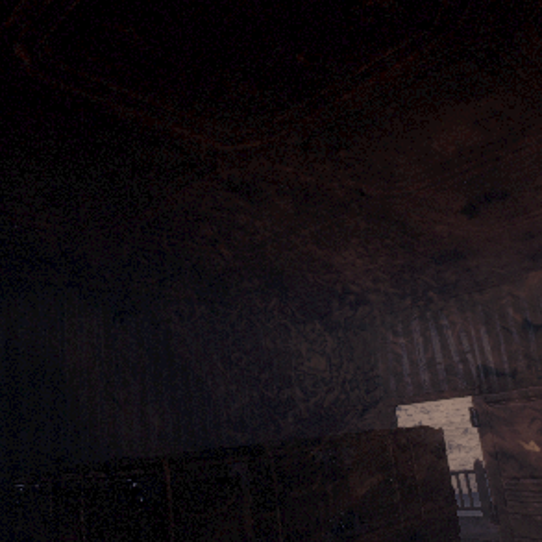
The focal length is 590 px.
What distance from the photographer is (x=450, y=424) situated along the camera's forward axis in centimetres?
2183

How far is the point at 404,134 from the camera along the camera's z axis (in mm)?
4455

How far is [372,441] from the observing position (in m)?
5.96

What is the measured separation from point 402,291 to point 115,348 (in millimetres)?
4938

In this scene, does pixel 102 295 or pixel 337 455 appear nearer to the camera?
pixel 337 455

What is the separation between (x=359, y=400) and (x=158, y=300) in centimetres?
427

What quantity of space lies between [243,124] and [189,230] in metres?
1.99

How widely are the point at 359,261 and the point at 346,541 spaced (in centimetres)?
347

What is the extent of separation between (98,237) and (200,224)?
100 centimetres

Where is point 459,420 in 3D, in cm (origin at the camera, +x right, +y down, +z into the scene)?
(681, 547, 2172)

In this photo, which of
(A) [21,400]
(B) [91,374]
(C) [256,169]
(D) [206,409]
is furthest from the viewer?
(D) [206,409]

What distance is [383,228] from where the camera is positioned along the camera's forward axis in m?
6.50

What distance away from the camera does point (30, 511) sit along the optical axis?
4.99 metres

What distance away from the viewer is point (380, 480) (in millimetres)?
5925

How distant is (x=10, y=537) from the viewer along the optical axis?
5.31 meters

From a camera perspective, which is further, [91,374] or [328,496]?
[91,374]

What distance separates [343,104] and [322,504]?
3.41 metres

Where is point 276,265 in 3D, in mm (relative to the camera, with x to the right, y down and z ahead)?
(59, -59, 7379)

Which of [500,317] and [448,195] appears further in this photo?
[500,317]

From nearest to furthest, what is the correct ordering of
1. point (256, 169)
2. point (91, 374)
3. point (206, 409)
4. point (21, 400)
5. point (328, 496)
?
point (256, 169), point (328, 496), point (21, 400), point (91, 374), point (206, 409)

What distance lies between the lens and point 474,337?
30.6 ft

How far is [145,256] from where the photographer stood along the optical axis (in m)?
6.41

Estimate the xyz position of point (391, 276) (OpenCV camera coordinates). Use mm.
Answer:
(1721, 93, 8636)
